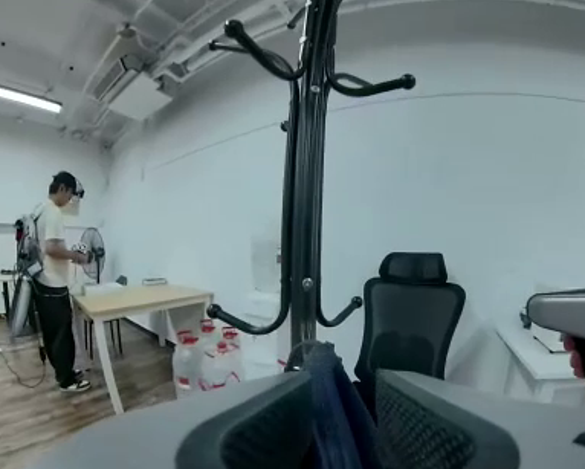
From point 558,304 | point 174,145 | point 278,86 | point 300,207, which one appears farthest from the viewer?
point 174,145

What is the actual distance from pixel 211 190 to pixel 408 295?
199.4 cm

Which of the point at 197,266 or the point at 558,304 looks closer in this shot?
the point at 558,304

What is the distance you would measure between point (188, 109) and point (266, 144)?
5.222 feet

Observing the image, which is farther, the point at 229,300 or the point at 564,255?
the point at 229,300

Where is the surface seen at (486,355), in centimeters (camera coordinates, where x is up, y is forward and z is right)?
(-69.1, 91.6, 108.5)

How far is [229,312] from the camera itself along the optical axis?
6.630 feet

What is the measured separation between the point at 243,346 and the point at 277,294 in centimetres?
45.8

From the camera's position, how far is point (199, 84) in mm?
2745

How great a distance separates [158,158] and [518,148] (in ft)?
12.431

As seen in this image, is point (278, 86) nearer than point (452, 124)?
No

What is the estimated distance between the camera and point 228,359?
4.827 feet

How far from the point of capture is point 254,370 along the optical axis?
1427mm

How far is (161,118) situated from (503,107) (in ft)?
12.984

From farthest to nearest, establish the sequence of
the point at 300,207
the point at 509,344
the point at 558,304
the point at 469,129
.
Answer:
the point at 469,129
the point at 509,344
the point at 300,207
the point at 558,304

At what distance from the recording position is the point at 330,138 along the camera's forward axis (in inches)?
64.15

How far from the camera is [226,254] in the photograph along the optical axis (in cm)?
208.6

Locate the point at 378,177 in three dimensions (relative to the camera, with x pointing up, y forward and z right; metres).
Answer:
(0.374, 1.405, 0.535)

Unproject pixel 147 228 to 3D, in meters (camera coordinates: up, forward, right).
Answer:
(0.109, 3.008, -1.945)

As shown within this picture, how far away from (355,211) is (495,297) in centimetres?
101.4

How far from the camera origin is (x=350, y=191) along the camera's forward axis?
4.926 feet

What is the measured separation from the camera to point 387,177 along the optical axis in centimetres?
137.3

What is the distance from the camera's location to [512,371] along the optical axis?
783 millimetres
